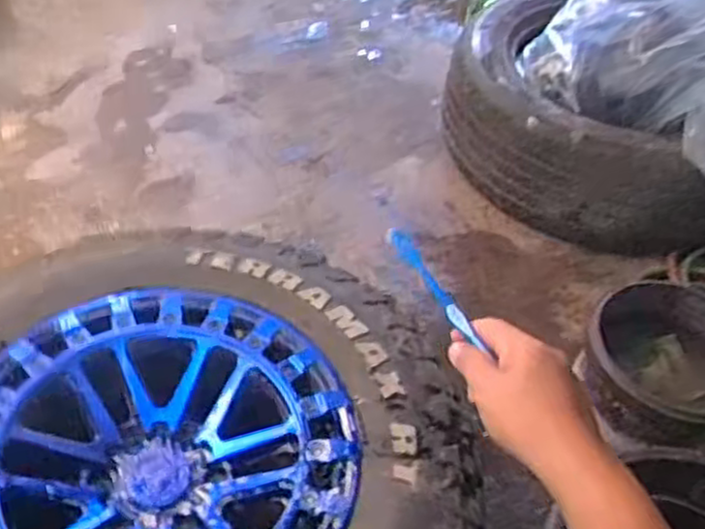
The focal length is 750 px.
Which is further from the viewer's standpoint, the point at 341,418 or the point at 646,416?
the point at 646,416

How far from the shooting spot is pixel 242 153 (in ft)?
5.417

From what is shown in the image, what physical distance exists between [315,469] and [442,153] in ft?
3.069

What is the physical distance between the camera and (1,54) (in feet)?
6.135

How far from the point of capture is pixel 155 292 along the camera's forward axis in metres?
0.999

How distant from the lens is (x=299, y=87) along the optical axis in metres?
1.863

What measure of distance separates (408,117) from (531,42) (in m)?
0.296

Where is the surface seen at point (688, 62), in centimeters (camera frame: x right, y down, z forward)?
(52.9, -31.9, 127.3)

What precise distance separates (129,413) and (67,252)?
0.833 feet

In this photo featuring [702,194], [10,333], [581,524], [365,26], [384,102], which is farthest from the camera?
[365,26]

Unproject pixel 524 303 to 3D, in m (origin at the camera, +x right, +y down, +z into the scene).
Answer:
(0.329, 0.078, 1.499)

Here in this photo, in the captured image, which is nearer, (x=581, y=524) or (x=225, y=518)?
(x=581, y=524)

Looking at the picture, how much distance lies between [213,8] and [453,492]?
68.00 inches

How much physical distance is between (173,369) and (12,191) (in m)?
0.787

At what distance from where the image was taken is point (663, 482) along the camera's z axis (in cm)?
87.0

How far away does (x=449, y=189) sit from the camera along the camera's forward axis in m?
1.596

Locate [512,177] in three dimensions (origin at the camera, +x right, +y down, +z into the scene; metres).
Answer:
(0.305, -0.165, 1.500)

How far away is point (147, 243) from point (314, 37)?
1138mm

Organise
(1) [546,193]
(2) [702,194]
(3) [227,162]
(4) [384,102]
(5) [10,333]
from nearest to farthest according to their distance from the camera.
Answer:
(5) [10,333] → (2) [702,194] → (1) [546,193] → (3) [227,162] → (4) [384,102]

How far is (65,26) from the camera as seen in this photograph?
7.065 feet

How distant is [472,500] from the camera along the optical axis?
80.4cm

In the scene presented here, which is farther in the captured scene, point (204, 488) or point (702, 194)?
point (702, 194)

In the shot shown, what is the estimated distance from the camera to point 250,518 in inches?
32.67
